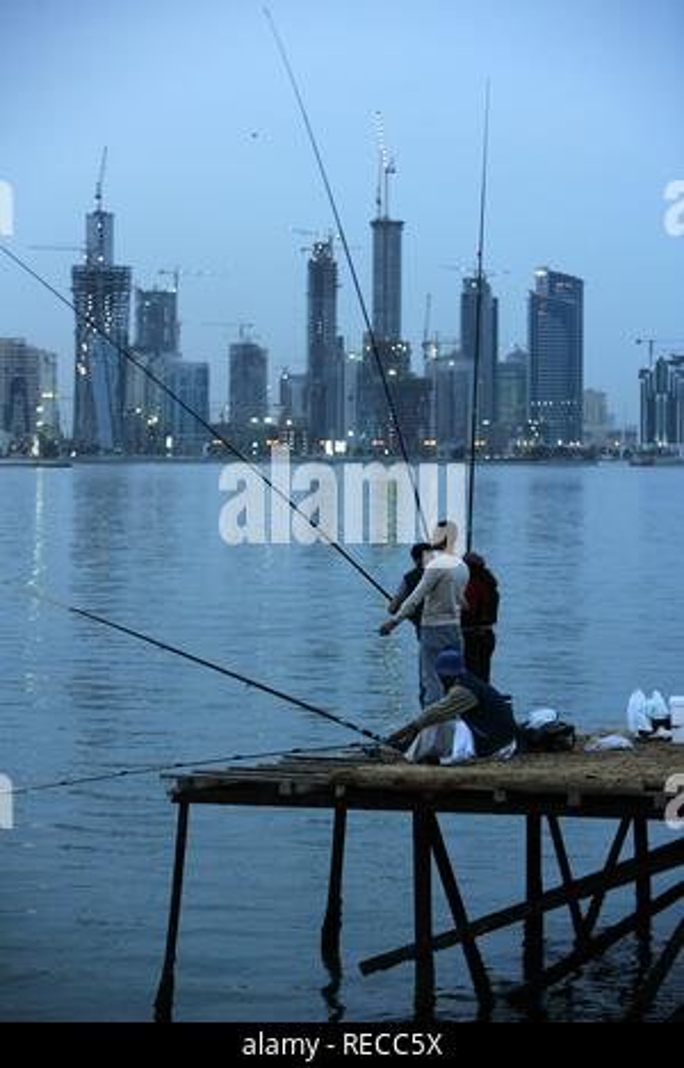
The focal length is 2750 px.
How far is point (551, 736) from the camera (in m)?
18.22
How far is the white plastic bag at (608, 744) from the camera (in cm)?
1835.9
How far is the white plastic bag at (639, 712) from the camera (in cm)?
1900.0
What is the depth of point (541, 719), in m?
18.41
